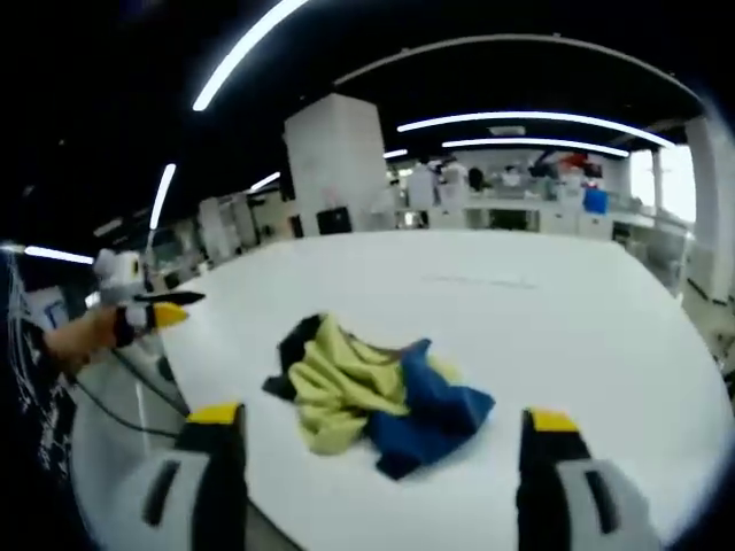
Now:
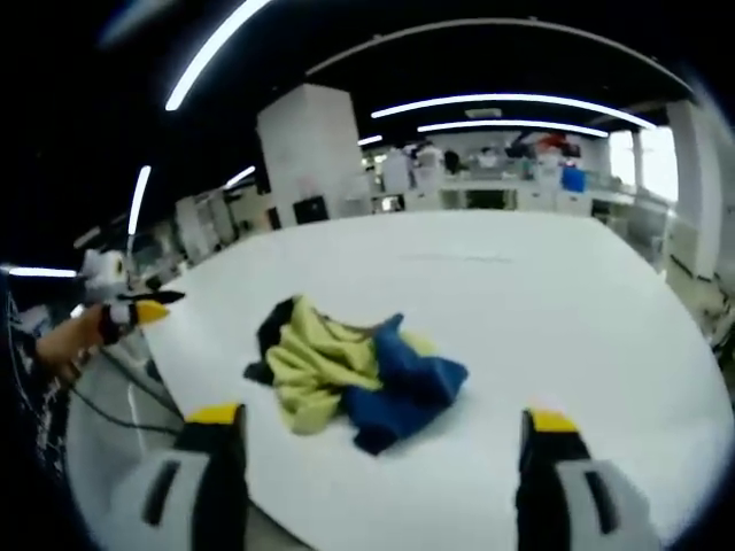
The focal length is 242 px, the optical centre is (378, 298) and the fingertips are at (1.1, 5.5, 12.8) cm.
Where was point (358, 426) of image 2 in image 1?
[381, 450]
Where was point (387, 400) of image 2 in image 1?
[413, 426]
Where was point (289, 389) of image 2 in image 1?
[312, 409]
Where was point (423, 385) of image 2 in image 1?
[451, 414]
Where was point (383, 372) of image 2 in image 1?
[410, 398]
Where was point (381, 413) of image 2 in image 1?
[406, 439]
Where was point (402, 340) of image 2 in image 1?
[430, 367]
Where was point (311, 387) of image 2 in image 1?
[335, 408]
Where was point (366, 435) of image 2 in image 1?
[389, 460]
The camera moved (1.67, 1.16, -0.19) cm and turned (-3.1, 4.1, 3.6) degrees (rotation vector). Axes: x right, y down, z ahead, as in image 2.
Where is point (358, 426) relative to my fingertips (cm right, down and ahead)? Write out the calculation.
Match in image 1: (381, 450)
Lens distortion: too large to triangulate
Depth by eye ≈ 19.2 cm
Right of the camera ≈ -1.8 cm
Down from the camera ≈ 11.3 cm
From the fingertips = (right, down, depth) − fingertips = (-1.8, 11.3, 19.2) − (1.1, 5.5, 12.8) = (-2.9, 5.8, 6.4) cm
Between the fingers? no
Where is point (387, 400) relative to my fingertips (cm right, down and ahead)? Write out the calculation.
Match in image 1: (413, 426)
Lens distortion: too large to triangulate
Depth by eye ≈ 21.2 cm
Right of the camera ≈ 0.8 cm
Down from the camera ≈ 9.5 cm
From the fingertips = (right, down, depth) − fingertips = (0.8, 9.5, 21.2) − (1.1, 5.5, 12.8) = (-0.3, 4.0, 8.4) cm
Between the fingers? no
